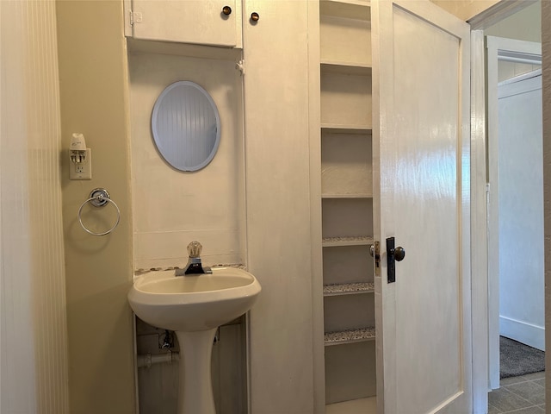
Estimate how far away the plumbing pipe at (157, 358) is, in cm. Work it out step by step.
Endpoints: (136, 362), (178, 355)
True span: about 19.3 cm
Span in the image = sqrt((178 - 136)^2 + (362 - 355)^2) = 43 px
Focal length: about 360 px
Depth = focal length * true span / span in the image = 360 * 19.3 / 43 = 161.6 cm
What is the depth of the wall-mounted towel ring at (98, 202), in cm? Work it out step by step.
Endpoints: (99, 188), (99, 236)
True span: about 19.7 cm
Span in the image = 236 - 188 = 48 px
Depth = focal length * true span / span in the image = 360 * 19.7 / 48 = 147.8 cm
